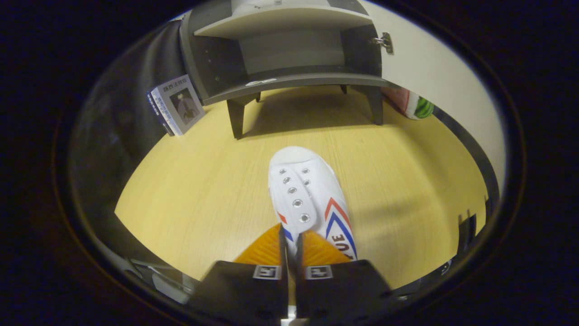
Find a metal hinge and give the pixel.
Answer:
(384, 42)

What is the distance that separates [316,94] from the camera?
16.30 inches

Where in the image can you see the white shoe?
(307,194)

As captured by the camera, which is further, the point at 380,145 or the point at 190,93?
the point at 190,93

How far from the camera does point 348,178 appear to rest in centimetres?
20.8

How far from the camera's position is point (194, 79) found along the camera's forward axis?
0.16 m

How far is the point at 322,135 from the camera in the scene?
27.8 centimetres

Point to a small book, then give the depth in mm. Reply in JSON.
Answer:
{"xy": [176, 105], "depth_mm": 342}

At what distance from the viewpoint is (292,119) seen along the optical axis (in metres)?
0.33

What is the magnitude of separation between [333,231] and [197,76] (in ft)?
1.05

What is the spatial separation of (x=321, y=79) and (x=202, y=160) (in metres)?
0.29

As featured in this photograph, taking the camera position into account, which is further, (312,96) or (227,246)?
(312,96)

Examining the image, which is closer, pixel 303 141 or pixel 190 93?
pixel 303 141

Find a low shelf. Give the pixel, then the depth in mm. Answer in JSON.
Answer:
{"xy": [294, 80], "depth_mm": 196}

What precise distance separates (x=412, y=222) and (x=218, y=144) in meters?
0.41

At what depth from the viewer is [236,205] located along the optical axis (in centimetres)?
20.3

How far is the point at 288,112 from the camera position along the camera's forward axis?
0.35 metres

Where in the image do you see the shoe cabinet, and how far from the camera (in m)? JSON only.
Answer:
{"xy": [289, 59], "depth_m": 0.350}

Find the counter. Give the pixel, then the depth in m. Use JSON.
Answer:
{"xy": [194, 190], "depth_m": 0.229}

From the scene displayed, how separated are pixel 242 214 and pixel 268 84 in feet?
0.76

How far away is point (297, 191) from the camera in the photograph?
15.8 centimetres

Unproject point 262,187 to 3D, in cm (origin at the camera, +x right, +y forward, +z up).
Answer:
(-4.8, 22.0, -3.2)

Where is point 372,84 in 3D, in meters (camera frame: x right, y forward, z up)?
(0.139, 0.195, 0.171)
